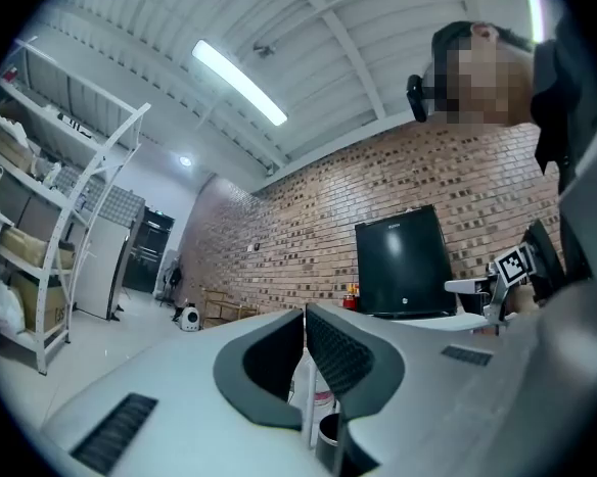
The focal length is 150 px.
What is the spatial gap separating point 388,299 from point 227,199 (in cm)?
347.8

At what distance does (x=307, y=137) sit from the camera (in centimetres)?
194.7

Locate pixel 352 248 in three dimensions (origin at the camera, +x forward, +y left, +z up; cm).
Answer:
(118.5, -42.7, -8.4)

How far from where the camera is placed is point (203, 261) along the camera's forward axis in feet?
9.54

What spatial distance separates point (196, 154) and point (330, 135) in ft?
6.40

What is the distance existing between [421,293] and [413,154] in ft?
4.05

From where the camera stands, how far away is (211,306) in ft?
7.04

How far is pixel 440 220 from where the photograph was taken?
0.82m

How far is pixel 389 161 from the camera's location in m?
1.19

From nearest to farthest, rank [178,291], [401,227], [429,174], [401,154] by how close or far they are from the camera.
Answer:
1. [401,227]
2. [429,174]
3. [401,154]
4. [178,291]

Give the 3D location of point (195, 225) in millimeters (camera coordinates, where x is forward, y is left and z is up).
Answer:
(4254, 3158, 384)

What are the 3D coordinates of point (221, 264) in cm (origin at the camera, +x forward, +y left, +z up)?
(240.1, 127.6, -42.9)

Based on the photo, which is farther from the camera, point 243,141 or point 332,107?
point 243,141

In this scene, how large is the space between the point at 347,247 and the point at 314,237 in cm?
35.0

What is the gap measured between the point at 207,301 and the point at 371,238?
77.71 inches

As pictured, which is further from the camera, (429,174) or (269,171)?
(269,171)

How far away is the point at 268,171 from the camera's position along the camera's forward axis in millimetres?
2457

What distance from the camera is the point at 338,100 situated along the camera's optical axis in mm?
1412

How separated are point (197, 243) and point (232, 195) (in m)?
1.64

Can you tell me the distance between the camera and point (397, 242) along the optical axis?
63.1 centimetres

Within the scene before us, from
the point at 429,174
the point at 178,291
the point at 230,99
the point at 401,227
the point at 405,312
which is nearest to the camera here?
the point at 405,312

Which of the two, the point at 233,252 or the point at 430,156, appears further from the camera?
the point at 233,252

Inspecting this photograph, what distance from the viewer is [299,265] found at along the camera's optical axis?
1450mm
